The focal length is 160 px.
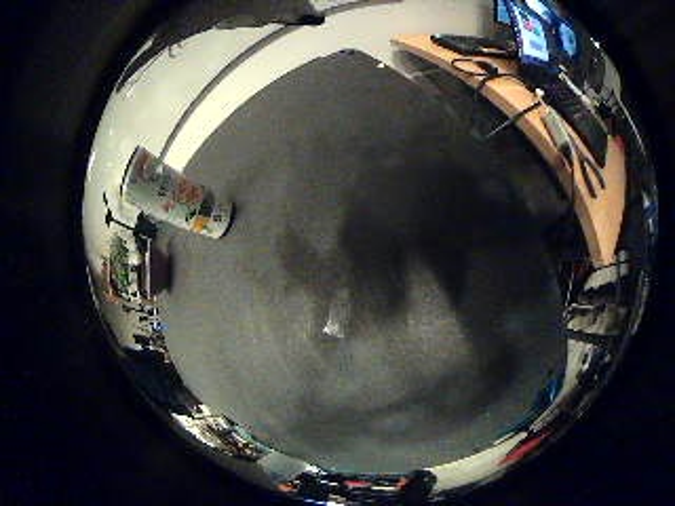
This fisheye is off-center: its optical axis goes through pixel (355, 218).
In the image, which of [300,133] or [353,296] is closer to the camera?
[353,296]

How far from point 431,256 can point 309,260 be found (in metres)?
0.103

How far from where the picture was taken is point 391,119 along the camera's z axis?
6.65 inches

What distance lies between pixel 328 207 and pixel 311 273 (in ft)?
0.202

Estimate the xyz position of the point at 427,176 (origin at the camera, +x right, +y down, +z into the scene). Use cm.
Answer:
(5.2, -3.6, 13.7)

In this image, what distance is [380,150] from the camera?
15.6cm

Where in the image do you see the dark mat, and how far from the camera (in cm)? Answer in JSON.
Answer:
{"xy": [422, 209], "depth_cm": 12.7}

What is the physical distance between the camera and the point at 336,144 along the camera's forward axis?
0.563 feet

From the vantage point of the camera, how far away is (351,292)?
11.7 cm

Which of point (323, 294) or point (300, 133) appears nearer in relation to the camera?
point (323, 294)

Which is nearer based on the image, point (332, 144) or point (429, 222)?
point (429, 222)

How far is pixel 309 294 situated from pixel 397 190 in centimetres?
11.9

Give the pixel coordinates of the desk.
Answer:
(528,106)

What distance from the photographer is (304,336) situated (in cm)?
10.9

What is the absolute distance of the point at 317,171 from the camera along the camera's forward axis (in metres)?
0.164

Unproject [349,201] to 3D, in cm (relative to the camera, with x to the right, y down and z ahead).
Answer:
(-1.9, -1.3, 14.3)

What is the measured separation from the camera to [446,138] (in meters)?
0.146

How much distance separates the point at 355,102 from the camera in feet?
0.640

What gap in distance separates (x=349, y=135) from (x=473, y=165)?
0.138 meters
